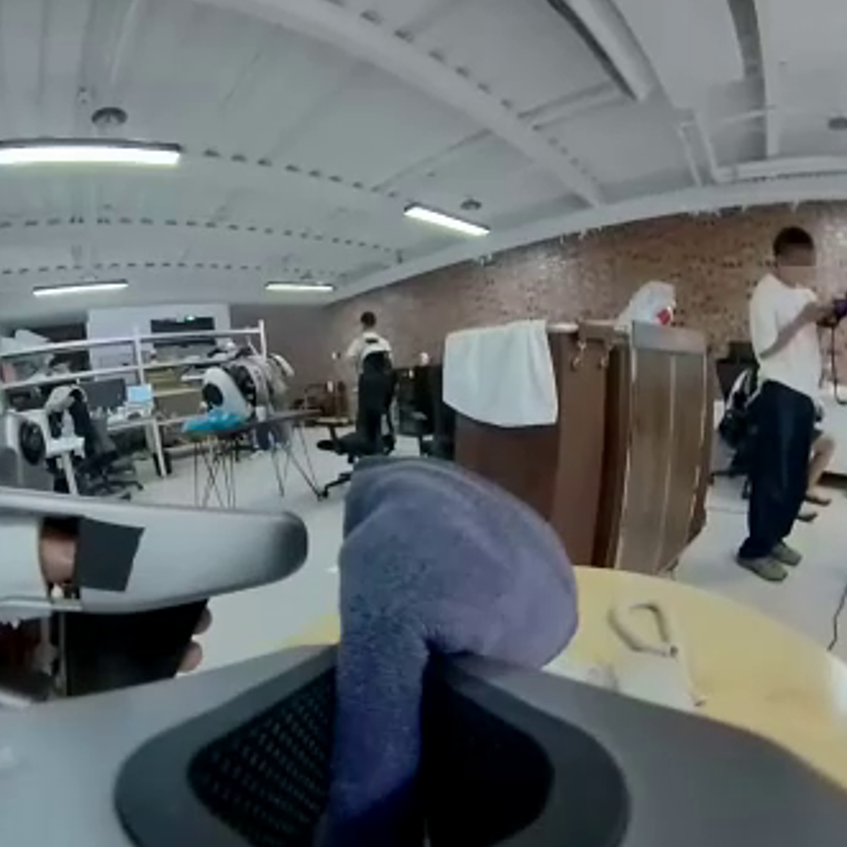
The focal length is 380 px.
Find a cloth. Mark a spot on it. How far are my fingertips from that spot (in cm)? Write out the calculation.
Where the fingertips would meet: at (360, 638), depth ≈ 10.7 cm
Cloth: at (497, 372), depth ≈ 88.4 cm
Ahead = object depth - fingertip depth = 88.4 - 10.7 = 77.7 cm
Right of the fingertips ≈ 27.6 cm
Down from the fingertips ≈ -25.6 cm
Distance = √(ahead² + right² + down²) = √(77.7² + 27.6² + (-25.6)²) = 86.3 cm
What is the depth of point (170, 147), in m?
1.751
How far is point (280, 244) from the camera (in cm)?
454.9
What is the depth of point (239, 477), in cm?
391.0
